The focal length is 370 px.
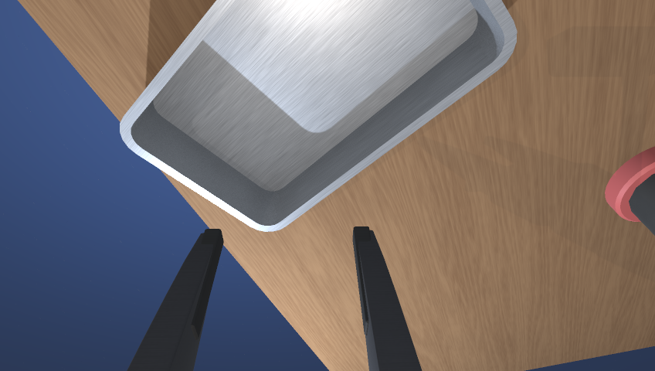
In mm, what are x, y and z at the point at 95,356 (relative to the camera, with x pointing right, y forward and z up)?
(-1487, 2361, -1096)

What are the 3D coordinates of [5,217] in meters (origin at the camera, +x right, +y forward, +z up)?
(-1.390, 1.593, -0.138)

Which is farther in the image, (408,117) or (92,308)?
(92,308)

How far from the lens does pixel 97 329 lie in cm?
216.6

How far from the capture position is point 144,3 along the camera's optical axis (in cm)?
26.1

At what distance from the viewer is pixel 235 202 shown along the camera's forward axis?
322 mm

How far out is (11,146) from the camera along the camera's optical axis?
4.504 ft

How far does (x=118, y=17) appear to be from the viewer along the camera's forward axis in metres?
0.266

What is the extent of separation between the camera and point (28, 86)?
4.041ft

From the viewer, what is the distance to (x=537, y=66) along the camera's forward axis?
0.983ft

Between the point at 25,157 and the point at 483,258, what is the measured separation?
1.656 m

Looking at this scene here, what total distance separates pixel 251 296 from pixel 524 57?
6.369ft

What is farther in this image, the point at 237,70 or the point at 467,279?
the point at 467,279

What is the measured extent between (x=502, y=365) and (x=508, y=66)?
544 mm

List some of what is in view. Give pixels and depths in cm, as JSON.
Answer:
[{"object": "bin", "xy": [307, 94], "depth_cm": 30.5}]

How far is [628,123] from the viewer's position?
0.336 metres

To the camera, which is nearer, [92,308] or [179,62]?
[179,62]

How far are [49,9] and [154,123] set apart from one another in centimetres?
10.1
